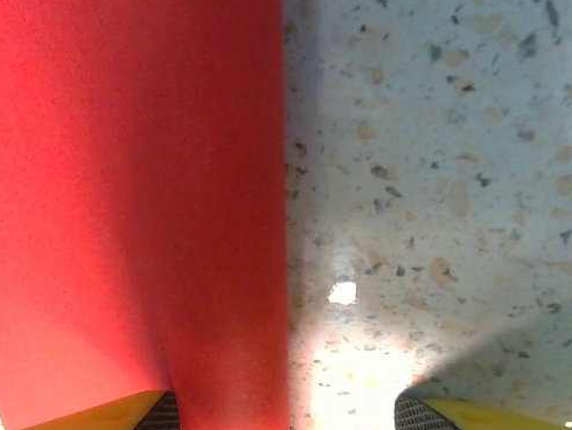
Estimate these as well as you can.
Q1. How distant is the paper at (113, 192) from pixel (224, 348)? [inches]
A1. It comes to 1.4 inches.

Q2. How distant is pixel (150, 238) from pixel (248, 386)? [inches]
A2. It comes to 1.4 inches.

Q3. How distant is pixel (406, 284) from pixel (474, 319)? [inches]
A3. It comes to 0.5 inches.

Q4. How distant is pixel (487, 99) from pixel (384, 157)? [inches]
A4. It comes to 0.6 inches.

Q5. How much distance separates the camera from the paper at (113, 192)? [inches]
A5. Depth: 3.3 inches.

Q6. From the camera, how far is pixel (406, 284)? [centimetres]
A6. About 7.7 centimetres.

